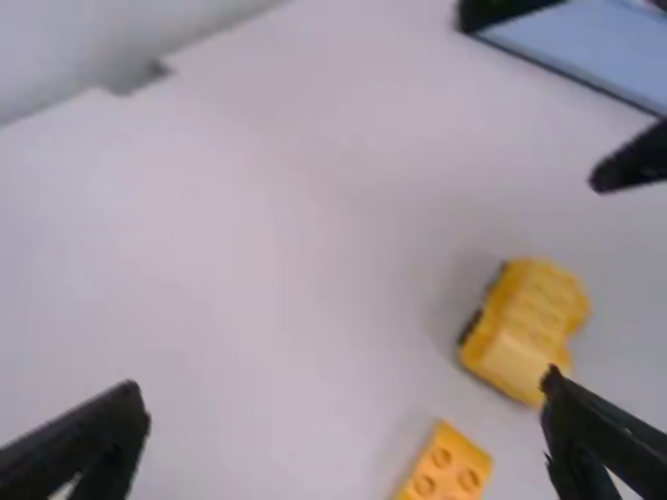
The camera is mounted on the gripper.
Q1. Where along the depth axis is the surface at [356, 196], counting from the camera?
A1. Approximately 13.2 inches.

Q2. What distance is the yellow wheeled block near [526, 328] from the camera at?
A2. Approximately 9.2 inches.

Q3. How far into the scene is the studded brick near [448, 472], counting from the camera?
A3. Approximately 7.9 inches.

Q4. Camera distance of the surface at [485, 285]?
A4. Approximately 11.7 inches.

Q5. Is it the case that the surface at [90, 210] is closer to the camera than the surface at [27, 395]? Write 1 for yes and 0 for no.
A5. 0

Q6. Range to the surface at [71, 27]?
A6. Approximately 14.2 inches.

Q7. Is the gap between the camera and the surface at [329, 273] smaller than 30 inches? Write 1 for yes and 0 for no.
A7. 1

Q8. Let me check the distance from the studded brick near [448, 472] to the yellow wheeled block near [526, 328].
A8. Approximately 3.6 inches.

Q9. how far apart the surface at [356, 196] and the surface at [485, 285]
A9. Approximately 4.8 inches.

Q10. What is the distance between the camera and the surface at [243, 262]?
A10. Approximately 11.2 inches.

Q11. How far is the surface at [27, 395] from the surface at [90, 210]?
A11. Approximately 5.3 inches.

